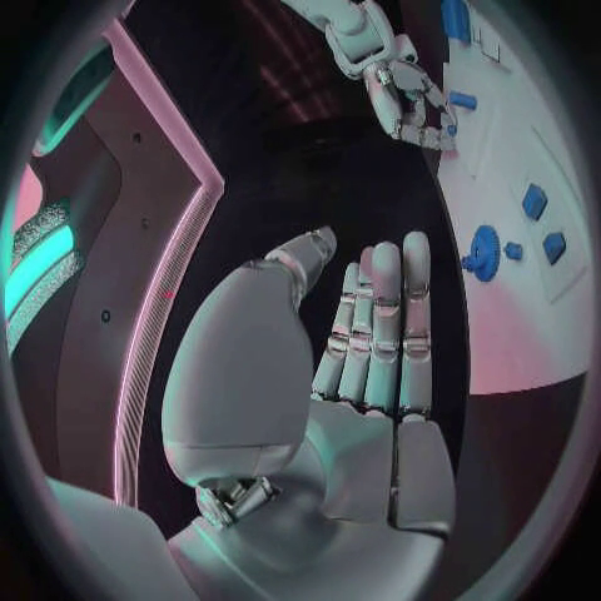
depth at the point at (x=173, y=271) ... 116 cm.
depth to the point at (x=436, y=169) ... 29 cm.
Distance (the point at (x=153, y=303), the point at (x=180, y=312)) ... 28 cm.
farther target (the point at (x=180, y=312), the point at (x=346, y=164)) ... The point at (x=180, y=312).
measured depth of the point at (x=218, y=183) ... 145 cm.
